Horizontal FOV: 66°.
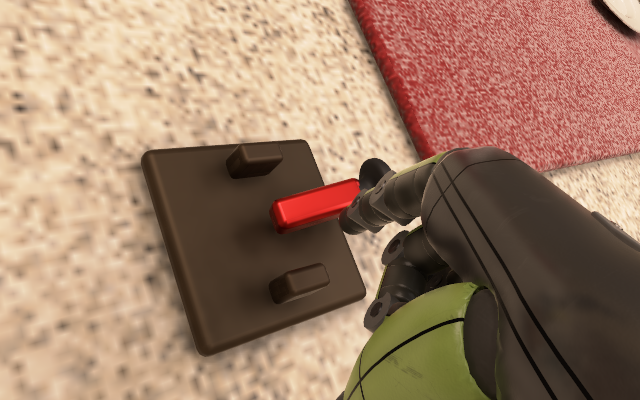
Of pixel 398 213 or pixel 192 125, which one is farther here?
pixel 192 125

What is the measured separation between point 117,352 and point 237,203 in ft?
0.281

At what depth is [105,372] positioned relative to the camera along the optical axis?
192 mm

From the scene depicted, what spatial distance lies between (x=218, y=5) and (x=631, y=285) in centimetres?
29.4

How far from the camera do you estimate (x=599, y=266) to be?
8.2 cm

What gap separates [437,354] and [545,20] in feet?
1.983

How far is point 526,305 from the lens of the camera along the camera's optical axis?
0.084 meters

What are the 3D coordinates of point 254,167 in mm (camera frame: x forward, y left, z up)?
(239, 32, 16)

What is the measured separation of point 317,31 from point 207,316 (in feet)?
0.756

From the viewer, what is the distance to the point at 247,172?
0.242 meters

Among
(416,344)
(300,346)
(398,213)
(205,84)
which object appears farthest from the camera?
(205,84)

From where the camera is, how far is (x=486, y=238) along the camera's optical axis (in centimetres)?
10.3

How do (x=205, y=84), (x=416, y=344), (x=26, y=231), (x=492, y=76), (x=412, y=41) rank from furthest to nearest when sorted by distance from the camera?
(x=492, y=76) → (x=412, y=41) → (x=205, y=84) → (x=26, y=231) → (x=416, y=344)

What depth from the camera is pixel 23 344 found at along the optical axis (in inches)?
7.11

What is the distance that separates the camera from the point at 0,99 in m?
0.212

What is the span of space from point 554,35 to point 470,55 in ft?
0.695

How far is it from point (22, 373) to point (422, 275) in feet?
0.489

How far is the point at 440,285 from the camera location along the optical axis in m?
0.180

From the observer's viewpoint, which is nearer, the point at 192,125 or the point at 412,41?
the point at 192,125

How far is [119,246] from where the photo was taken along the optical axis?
21.5 cm

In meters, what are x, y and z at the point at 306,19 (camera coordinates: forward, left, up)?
(0.354, 0.010, 0.131)

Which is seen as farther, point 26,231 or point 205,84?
point 205,84

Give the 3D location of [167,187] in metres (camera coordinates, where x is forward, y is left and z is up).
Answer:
(0.225, 0.070, 0.006)
